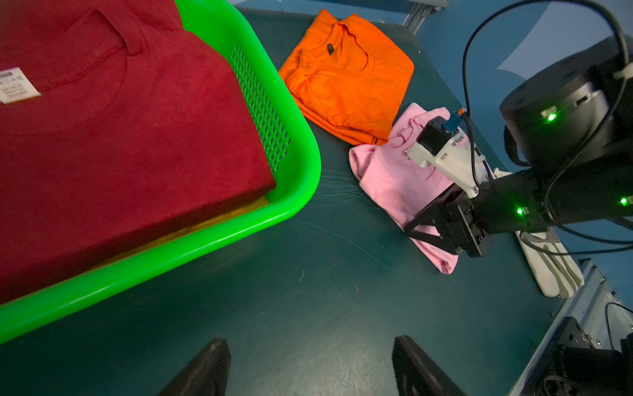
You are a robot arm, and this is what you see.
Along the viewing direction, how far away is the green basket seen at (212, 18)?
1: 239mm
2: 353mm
1: 239mm
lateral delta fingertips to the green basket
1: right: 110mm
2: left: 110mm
2: left: 110mm
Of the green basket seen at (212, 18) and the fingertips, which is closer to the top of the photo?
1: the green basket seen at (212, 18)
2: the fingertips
1: the green basket seen at (212, 18)
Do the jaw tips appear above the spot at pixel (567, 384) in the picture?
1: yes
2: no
1: yes
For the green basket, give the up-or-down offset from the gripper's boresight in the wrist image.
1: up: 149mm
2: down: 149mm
1: up: 149mm
